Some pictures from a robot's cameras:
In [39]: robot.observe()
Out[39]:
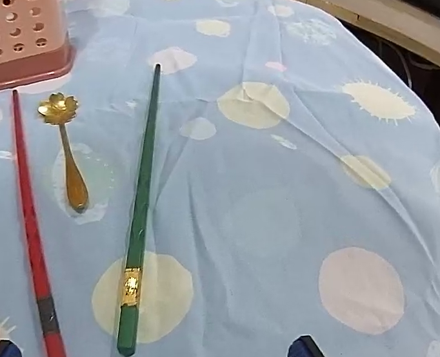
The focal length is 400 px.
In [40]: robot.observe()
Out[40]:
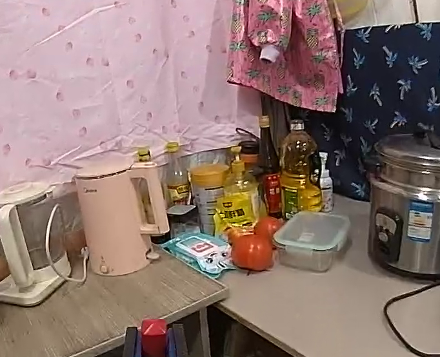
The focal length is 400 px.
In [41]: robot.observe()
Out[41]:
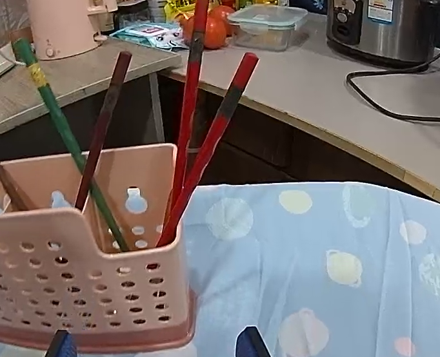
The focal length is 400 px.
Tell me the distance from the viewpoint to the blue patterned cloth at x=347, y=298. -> 13 inches
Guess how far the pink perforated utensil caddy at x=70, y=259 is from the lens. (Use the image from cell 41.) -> 9 inches
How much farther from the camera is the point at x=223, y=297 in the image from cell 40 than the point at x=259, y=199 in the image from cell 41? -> 13 inches
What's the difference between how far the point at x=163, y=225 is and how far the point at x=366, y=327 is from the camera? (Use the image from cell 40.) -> 8 inches
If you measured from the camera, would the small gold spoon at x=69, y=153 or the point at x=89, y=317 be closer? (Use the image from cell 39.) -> the point at x=89, y=317
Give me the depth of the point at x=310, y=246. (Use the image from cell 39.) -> 8 inches
